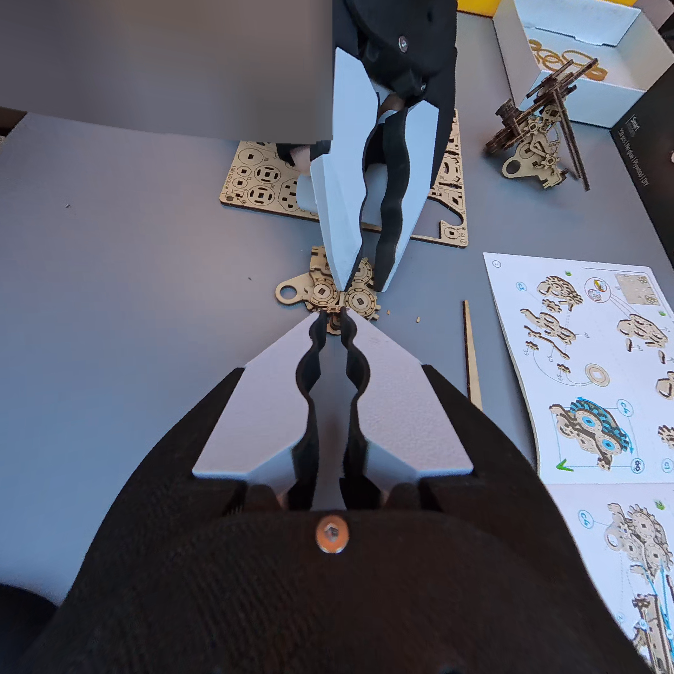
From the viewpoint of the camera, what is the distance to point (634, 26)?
13.47 inches

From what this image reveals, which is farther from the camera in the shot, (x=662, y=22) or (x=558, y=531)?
(x=662, y=22)

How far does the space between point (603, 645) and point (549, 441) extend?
14.0 cm

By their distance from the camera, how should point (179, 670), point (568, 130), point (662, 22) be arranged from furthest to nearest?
point (662, 22), point (568, 130), point (179, 670)

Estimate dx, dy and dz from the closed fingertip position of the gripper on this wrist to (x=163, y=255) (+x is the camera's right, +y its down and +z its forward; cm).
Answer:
(-10.7, -3.8, 2.3)

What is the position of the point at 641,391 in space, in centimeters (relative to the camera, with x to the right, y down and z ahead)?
(18.7, 3.4, 17.4)

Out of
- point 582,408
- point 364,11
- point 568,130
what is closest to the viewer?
point 364,11

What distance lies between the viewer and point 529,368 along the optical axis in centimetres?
17.2

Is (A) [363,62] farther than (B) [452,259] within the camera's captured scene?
No

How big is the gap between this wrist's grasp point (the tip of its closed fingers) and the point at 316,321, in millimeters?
34

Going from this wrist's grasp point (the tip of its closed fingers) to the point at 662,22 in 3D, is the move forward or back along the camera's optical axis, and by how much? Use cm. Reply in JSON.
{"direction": "forward", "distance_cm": 27.3}

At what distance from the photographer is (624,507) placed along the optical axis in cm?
15.0

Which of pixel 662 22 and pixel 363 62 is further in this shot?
pixel 662 22

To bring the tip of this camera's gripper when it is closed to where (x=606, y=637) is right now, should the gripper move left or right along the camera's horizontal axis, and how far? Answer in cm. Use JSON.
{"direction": "right", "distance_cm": 4.2}

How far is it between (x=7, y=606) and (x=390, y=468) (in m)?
0.154

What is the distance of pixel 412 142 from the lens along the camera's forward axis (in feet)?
0.493

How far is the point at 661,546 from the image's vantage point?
0.145m

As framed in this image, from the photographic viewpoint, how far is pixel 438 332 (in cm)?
18.0

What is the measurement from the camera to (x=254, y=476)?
6.4 centimetres

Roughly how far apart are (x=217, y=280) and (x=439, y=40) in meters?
0.171

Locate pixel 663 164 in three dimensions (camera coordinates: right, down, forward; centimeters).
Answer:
(27.7, -14.6, 24.0)

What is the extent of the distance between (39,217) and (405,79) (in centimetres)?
22.9

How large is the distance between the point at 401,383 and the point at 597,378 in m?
0.166

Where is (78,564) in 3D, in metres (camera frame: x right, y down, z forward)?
(-0.107, 0.095, 0.117)

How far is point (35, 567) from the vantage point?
0.115 meters

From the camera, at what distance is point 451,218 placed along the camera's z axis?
0.219m

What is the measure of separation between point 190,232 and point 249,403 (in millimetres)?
153
